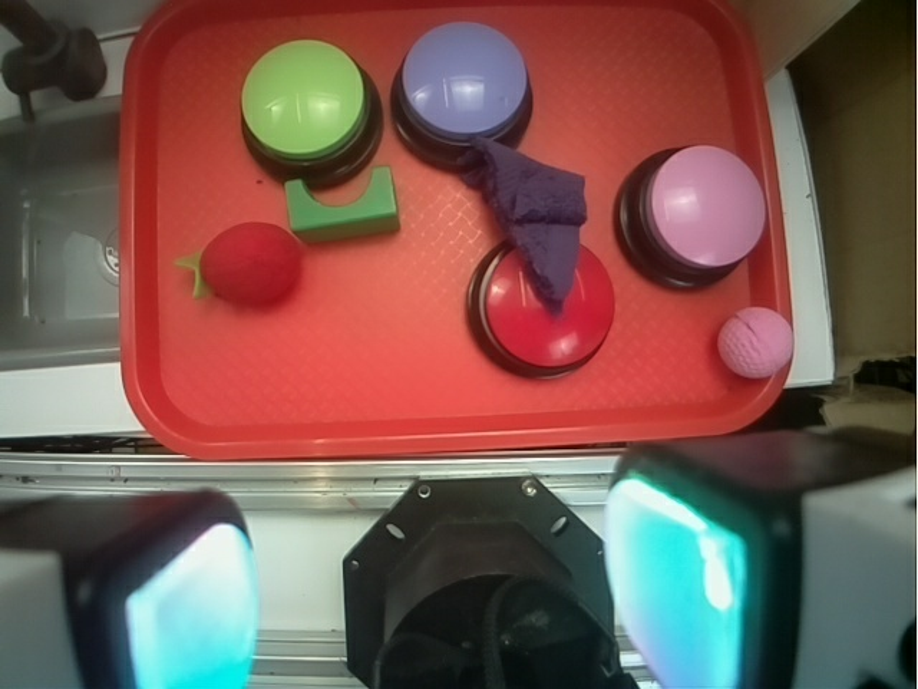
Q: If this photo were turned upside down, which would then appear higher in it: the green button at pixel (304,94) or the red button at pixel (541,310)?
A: the red button
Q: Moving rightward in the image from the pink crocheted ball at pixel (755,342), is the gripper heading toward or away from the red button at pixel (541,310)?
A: away from
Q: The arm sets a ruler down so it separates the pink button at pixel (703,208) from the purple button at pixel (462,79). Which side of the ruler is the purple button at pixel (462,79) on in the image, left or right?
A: left
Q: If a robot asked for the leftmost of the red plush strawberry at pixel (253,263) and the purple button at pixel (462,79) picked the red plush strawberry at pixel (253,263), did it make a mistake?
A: no
